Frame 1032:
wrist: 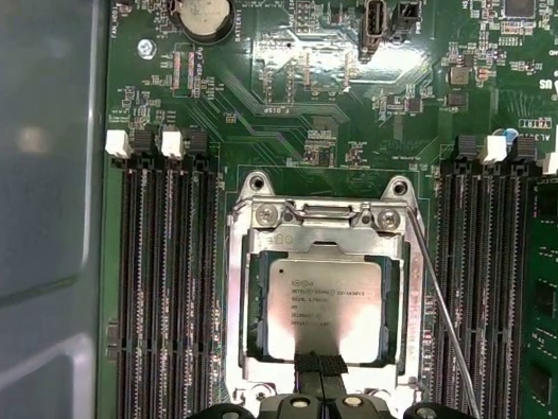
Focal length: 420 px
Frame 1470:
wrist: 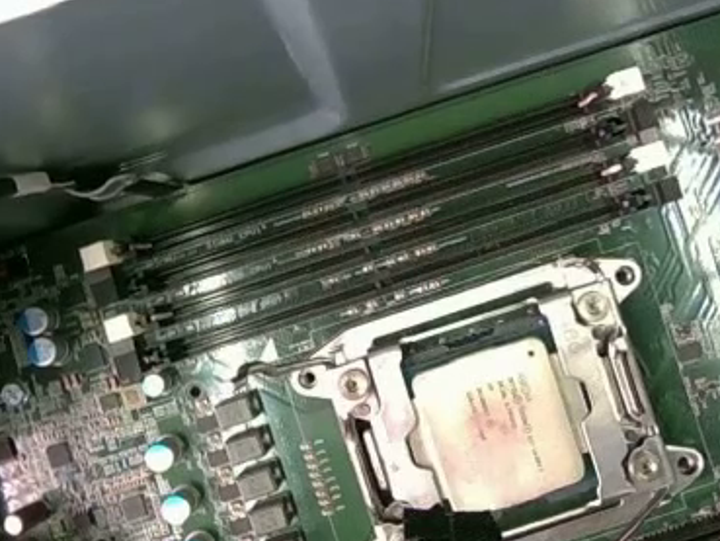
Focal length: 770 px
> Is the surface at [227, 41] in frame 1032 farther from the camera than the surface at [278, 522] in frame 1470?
no
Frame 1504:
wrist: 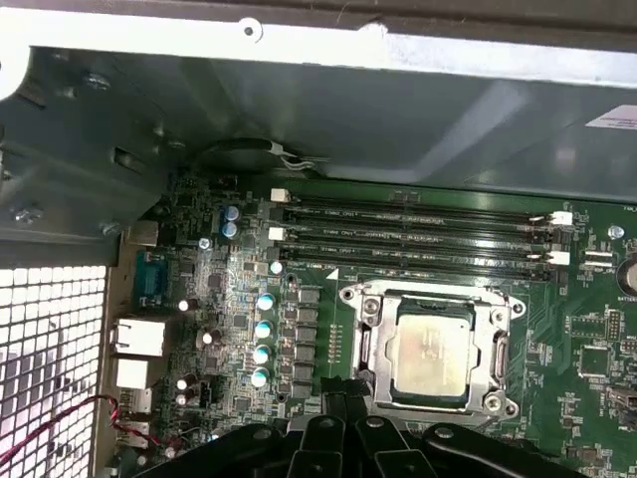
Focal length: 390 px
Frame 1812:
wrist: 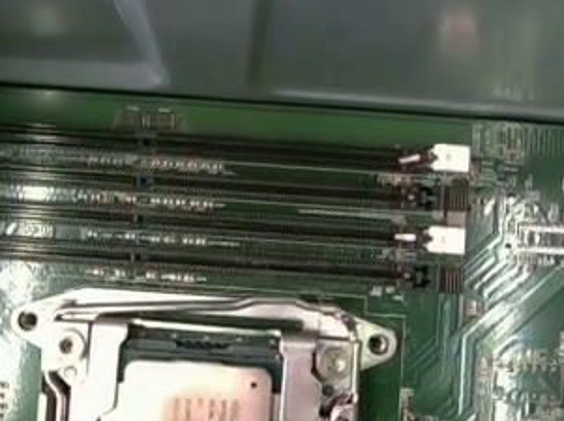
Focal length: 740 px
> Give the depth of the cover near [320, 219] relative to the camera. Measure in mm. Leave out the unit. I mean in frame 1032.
159
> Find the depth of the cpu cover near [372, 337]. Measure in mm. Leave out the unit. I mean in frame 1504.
211
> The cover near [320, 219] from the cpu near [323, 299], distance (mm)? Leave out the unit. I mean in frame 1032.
30
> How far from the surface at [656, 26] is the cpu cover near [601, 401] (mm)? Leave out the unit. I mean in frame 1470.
106
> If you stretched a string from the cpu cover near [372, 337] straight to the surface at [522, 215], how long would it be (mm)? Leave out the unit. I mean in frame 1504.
107
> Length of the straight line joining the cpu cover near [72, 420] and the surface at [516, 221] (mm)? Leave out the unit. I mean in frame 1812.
130
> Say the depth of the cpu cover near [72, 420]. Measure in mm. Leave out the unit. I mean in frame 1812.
191
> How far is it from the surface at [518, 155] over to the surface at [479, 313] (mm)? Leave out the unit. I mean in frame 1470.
46
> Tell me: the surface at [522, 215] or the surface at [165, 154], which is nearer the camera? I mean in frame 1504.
surface at [165, 154]
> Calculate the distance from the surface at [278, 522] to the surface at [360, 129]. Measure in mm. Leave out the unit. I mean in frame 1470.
112
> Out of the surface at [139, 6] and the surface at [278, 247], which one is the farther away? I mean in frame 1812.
surface at [278, 247]
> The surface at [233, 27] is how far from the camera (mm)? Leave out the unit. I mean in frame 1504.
72
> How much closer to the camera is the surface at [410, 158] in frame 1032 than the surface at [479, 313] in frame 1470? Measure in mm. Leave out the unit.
54
